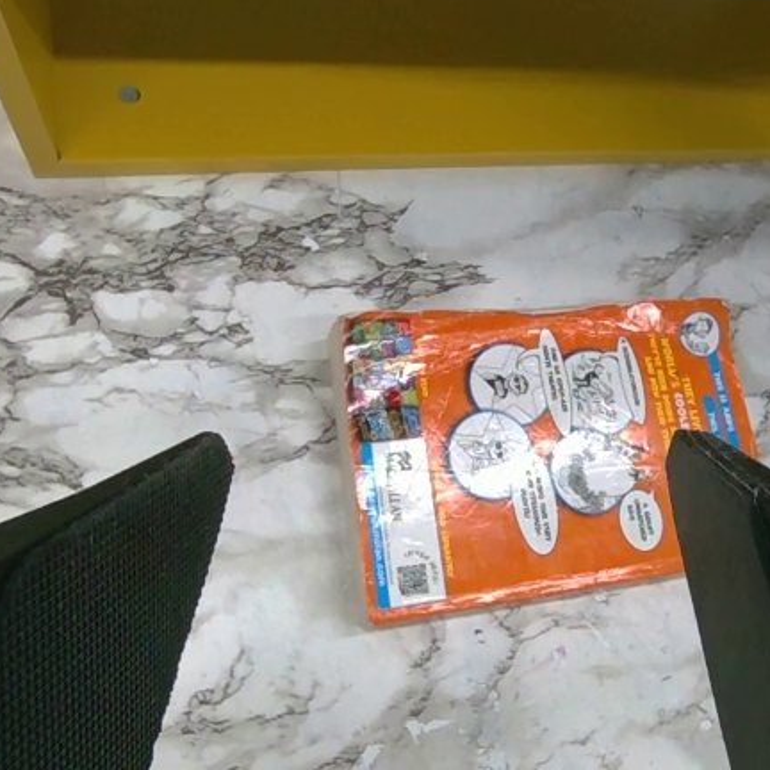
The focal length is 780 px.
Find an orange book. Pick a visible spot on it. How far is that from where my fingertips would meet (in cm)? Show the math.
Where the fingertips would meet: pixel (447, 448), depth ≈ 14.9 cm
Orange book: pixel (517, 412), depth ≈ 34.7 cm
Forward = object depth - fingertip depth = 34.7 - 14.9 = 19.8 cm
Right of the fingertips ≈ 2.2 cm
Down from the fingertips ≈ 0.9 cm
Total distance = √(forward² + right² + down²) = √(19.8² + 2.2² + 0.9²) = 19.9 cm
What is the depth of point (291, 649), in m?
0.31
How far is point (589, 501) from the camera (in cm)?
34.3
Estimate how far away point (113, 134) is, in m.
0.35
